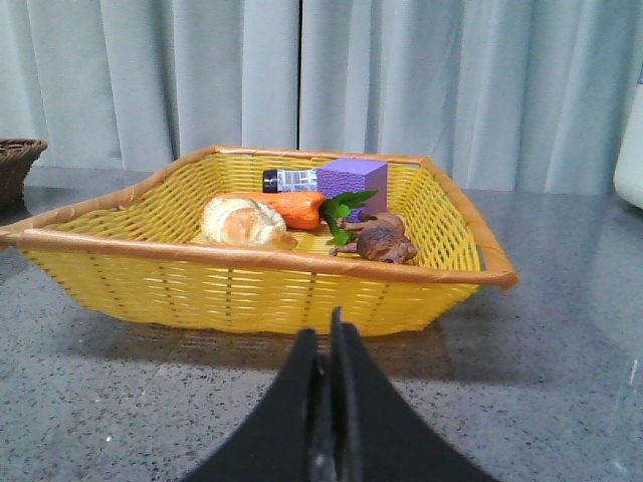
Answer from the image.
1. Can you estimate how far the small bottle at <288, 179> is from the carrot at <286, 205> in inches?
2.8
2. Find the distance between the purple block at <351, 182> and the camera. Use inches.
20.5
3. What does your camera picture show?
A basket holding a purple block, an orange carrot-like item, a bread-like item and a few other things sits on a speckled grey surface in front of a pale curtain, with a dark gripper in the foreground.
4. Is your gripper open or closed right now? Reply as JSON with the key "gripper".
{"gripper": "closed"}
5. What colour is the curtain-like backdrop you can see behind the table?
Pale grey
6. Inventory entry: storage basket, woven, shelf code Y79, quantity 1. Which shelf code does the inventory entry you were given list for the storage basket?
The shelf code listed is Y79.
